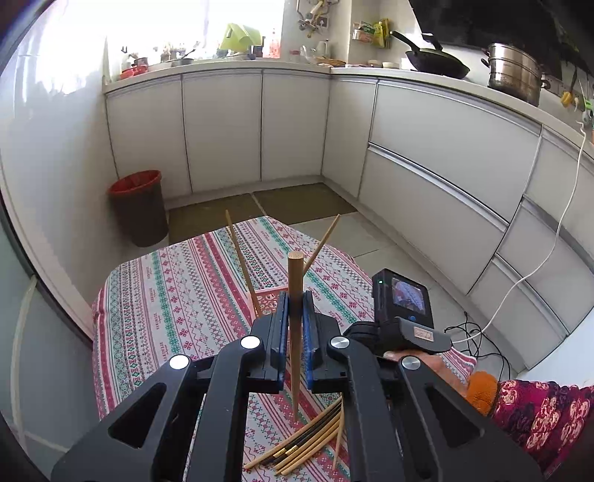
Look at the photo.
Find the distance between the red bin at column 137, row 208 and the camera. Maybe 81.3 cm.
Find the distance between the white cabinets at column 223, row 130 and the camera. Maybe 104.2 cm.
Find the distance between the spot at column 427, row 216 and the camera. Maybe 80.8 cm.
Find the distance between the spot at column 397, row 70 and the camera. Maybe 66.3 cm.
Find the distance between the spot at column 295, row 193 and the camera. Maybe 139.5 cm.
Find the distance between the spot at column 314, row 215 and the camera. Maybe 122.1 cm.
